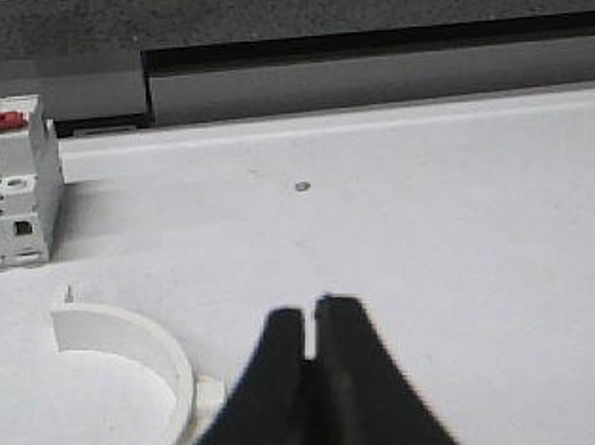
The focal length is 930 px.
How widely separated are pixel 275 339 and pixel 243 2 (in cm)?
45.1

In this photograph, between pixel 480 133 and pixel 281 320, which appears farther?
pixel 480 133

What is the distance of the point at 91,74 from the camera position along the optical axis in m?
0.554

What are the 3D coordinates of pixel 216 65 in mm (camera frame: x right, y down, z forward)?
(-50, -98, 573)

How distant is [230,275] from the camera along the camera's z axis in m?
0.451

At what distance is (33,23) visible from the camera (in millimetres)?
526

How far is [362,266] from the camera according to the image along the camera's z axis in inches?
17.73

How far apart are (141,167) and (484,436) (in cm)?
26.9

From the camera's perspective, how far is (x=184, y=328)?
0.419 meters

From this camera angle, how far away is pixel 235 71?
0.571 m

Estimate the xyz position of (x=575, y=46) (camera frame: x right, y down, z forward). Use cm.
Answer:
(17.9, -11.3, 59.2)

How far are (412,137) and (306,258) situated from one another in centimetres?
13.5

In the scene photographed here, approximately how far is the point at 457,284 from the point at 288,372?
346 millimetres

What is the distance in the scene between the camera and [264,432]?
0.280 feet

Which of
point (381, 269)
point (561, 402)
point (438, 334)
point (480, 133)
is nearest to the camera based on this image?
point (561, 402)

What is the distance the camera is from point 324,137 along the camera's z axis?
22.08 inches

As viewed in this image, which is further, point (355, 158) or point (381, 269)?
point (355, 158)

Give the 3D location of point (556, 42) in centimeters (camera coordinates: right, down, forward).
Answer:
(16.6, -11.5, 58.9)

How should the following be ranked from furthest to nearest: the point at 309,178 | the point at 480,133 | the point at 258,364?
the point at 480,133
the point at 309,178
the point at 258,364

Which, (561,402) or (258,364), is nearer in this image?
(258,364)

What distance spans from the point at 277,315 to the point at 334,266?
0.344 m

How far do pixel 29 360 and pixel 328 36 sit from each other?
0.279 m

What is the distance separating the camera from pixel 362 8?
54.2 cm
